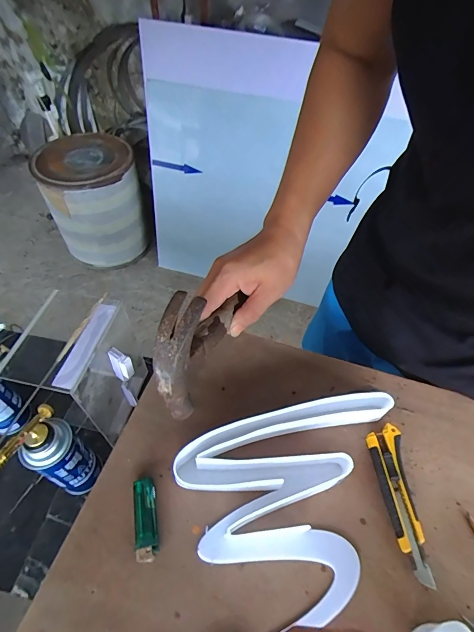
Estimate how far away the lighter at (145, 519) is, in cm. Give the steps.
Edges: (144, 477), (147, 562)
Physical size parallel to the image plane ≈ 9.5 cm
Apparent size = √((147 − 144)² + (562 − 477)²) = 85 px
Focal length ≈ 350 px
Distance = focal length × physical size ÷ apparent size = 350 × 9.5 ÷ 85 = 39.1 cm
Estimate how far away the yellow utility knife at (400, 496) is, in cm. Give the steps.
Edges: (387, 422), (425, 586)
Physical size parallel to the image plane ≈ 19.7 cm
Apparent size = √((425 − 387)² + (586 − 422)²) = 168 px
Distance = focal length × physical size ÷ apparent size = 350 × 19.7 ÷ 168 = 41.0 cm
